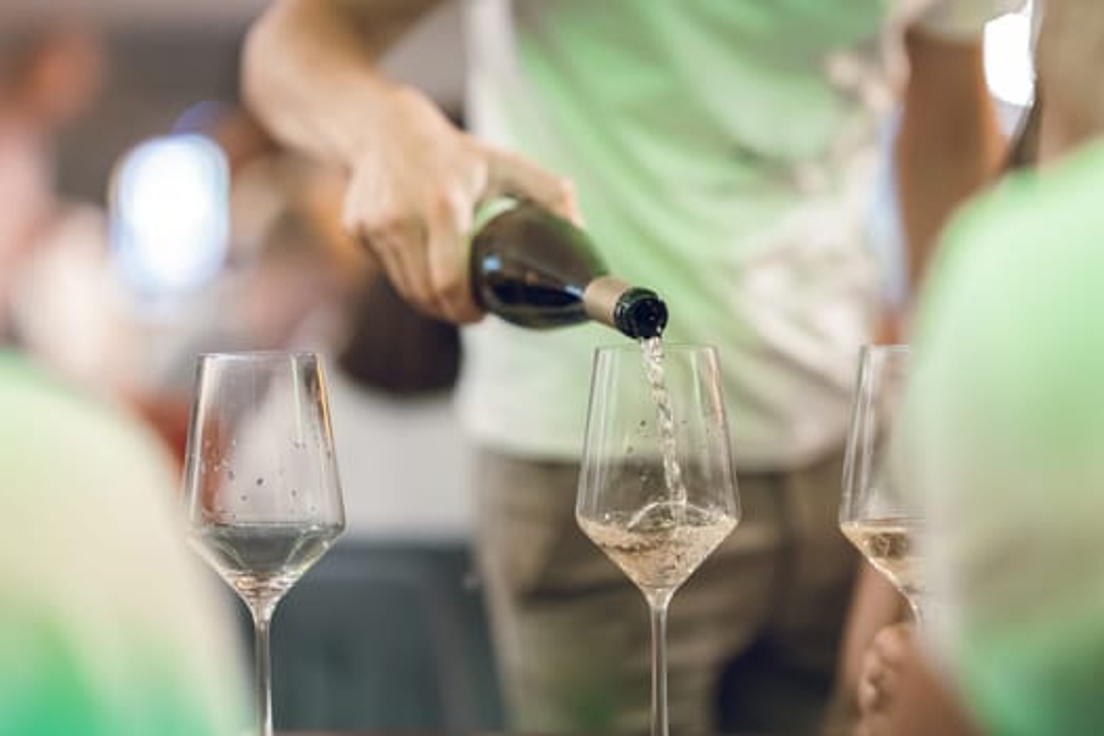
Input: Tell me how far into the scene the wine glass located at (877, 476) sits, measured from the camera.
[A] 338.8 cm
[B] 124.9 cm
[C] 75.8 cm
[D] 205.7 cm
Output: B
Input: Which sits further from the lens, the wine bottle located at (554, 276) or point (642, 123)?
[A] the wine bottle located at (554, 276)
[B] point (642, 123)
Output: B
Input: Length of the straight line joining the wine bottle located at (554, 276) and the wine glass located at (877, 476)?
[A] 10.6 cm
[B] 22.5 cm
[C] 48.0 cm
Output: B
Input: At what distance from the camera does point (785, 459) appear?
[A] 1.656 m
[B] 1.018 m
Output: A
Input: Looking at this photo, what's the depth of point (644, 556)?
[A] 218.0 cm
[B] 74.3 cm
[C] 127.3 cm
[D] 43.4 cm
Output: C
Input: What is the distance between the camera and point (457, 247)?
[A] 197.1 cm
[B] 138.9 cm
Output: B
